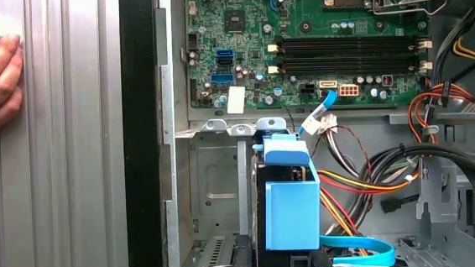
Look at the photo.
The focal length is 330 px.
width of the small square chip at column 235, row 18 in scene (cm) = 2.1
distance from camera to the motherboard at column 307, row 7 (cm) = 33.8
